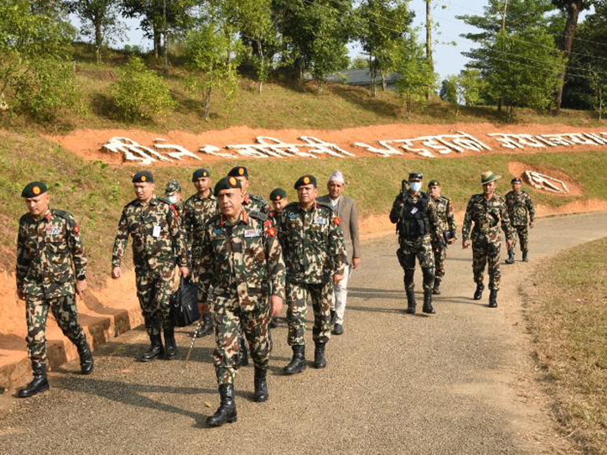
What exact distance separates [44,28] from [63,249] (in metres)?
16.6

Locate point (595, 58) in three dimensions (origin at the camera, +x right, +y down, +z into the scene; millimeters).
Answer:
(26824, -15564, 55923)

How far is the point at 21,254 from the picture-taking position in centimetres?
694

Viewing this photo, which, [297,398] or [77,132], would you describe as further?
[77,132]

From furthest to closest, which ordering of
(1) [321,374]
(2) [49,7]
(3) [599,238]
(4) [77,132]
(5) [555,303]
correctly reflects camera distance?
1. (2) [49,7]
2. (4) [77,132]
3. (3) [599,238]
4. (5) [555,303]
5. (1) [321,374]

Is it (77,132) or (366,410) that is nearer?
(366,410)

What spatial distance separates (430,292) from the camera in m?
10.1

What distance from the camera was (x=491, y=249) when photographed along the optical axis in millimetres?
10955

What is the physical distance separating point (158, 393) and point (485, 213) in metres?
7.00

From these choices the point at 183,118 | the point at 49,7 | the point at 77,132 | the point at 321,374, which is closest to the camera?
the point at 321,374

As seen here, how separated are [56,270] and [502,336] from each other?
19.6 feet

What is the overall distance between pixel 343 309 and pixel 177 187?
3.05m

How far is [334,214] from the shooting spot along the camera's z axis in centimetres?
732

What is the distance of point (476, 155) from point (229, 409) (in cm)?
3399

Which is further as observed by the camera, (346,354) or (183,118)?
(183,118)

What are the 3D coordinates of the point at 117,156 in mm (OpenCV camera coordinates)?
(-7266, -2797, 24004)

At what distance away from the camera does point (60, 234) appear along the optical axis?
697cm

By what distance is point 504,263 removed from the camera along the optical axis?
15.5 m

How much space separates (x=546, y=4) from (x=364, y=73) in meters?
27.7

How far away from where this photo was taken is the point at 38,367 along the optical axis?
6681 mm

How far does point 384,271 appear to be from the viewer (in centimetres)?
1442

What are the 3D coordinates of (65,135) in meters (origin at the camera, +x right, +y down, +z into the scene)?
(-9.49, -3.68, 24.47)

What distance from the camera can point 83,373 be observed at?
7.35m
